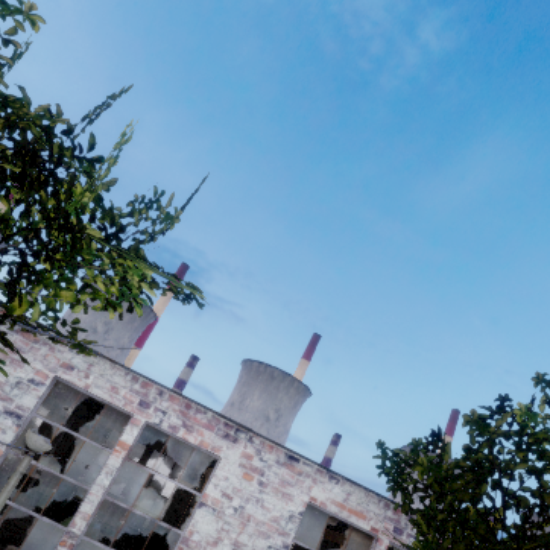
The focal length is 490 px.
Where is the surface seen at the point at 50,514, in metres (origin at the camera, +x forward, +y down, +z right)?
(18.62, 9.58, -8.85)

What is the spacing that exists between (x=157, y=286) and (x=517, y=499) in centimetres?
471

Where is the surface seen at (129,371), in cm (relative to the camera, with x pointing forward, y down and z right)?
(992, 205, -297)

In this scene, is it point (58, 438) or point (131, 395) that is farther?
point (58, 438)

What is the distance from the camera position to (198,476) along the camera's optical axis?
20602 mm

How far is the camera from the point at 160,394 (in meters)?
9.88

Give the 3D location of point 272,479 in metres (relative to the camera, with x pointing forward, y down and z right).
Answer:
(9.68, 4.29, -0.04)

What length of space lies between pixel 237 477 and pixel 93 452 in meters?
13.1

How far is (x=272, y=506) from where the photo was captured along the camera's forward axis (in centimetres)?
948

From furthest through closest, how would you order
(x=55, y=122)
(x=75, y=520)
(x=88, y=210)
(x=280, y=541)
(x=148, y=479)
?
(x=148, y=479)
(x=280, y=541)
(x=75, y=520)
(x=88, y=210)
(x=55, y=122)

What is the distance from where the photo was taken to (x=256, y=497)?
948 cm

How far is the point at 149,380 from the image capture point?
9.88m

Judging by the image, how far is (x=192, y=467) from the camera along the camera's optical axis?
814 inches

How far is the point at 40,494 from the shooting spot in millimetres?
18905

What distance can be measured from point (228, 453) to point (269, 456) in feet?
2.84

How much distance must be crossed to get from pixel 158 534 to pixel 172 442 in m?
4.96

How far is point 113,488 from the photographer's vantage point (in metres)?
28.4

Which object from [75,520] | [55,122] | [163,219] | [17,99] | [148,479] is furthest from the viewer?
[148,479]

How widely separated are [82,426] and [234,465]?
42.9 ft

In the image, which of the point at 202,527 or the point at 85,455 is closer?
the point at 202,527

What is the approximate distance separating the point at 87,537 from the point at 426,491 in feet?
20.6

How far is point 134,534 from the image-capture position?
19.2 meters

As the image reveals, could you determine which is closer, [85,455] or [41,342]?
[41,342]
